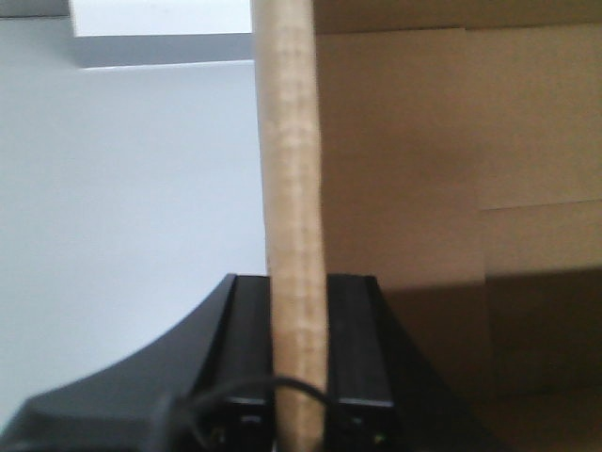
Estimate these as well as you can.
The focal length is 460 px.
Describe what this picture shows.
A blurry close-up shows a light wooden rod standing upright in the frame in front of a black gripper, with a pale grey surface to the left and brown cardboard-like panels to the right.
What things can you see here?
A light wooden rod, a black gripper with a dark cable, brown cardboard-like panels, and a pale grey surface with a white object on it.
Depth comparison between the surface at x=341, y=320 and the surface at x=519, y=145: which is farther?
the surface at x=519, y=145
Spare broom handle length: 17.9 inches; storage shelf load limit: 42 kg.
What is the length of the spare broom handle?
17.9 inches
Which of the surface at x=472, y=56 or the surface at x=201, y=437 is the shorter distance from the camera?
the surface at x=201, y=437
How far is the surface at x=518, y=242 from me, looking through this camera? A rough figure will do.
13 inches
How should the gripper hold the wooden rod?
Firmly, with a jaw on each side.
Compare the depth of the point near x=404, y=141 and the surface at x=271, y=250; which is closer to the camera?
the surface at x=271, y=250
